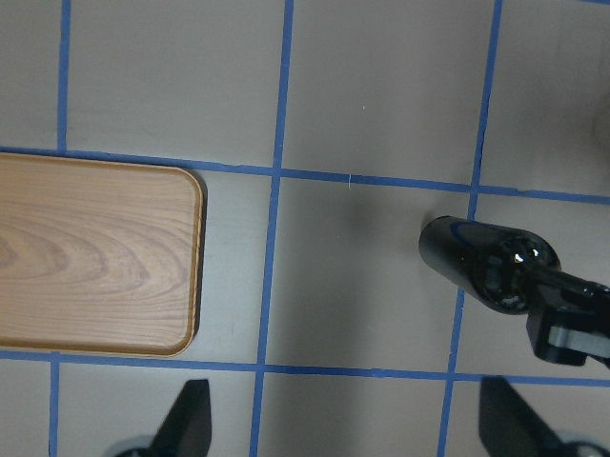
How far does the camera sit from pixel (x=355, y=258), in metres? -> It's 0.535 metres away.
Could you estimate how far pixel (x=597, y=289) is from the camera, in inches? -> That's 10.3 inches.
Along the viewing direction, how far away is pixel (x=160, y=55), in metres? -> The camera is 0.492 metres from pixel (x=160, y=55).
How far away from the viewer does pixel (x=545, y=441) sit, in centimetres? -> The depth is 11.0 centimetres.
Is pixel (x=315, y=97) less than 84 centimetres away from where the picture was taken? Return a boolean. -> True
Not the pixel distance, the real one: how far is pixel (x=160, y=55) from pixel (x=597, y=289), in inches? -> My estimate is 18.5 inches.
